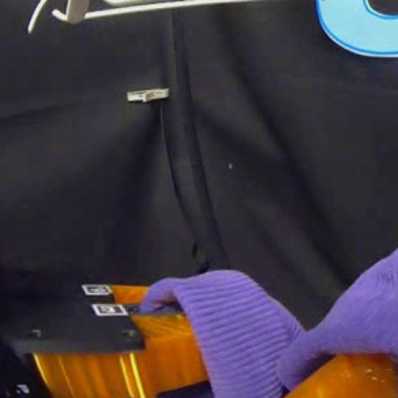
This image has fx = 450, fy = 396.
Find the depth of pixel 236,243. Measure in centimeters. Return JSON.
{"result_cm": 105.4}
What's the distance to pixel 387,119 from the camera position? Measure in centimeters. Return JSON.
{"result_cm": 57.6}
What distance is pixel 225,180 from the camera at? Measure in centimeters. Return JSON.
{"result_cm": 98.3}
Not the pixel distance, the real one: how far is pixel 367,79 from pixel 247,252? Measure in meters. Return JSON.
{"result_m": 0.586}
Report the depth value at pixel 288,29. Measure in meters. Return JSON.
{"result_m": 0.679}
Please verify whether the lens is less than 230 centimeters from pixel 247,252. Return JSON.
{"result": true}
